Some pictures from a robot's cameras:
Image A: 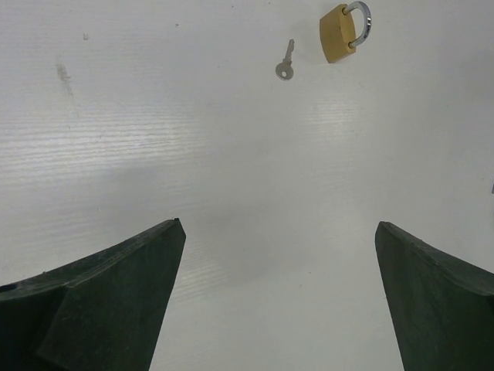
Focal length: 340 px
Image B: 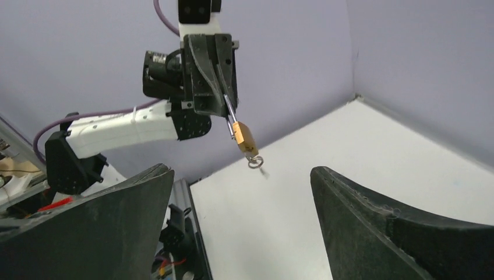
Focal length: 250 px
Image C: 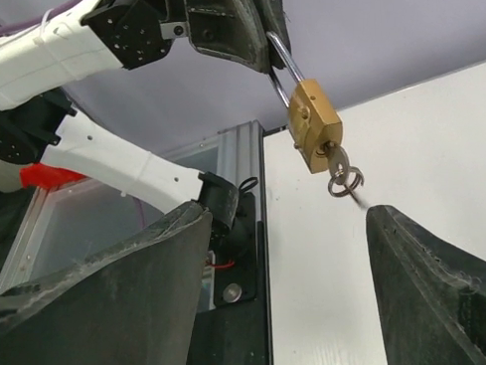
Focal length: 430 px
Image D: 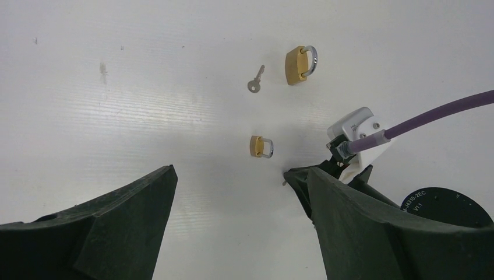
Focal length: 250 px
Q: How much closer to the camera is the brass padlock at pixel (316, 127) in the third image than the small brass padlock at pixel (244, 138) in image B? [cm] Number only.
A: 7.1
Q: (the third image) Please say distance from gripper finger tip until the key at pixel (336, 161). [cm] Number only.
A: 3.5
